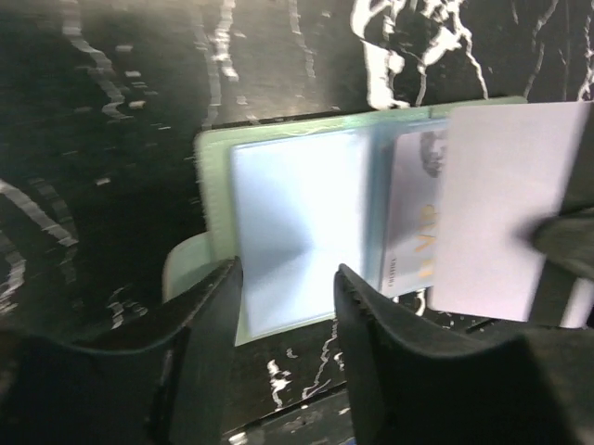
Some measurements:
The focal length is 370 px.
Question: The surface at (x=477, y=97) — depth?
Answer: Around 171 mm.

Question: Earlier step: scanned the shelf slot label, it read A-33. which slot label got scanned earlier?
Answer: Slot A-33

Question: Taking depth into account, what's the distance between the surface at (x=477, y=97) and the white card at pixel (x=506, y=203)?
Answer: Around 76 mm.

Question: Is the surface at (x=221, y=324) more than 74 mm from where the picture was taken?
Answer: Yes.

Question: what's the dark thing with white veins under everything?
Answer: It's a black marble-patterned surface.

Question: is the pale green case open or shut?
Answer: The pale green case is open.

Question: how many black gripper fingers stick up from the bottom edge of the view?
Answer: Two black fingers stick up from the bottom edge.

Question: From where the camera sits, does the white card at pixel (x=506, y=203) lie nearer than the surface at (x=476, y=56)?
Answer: Yes.

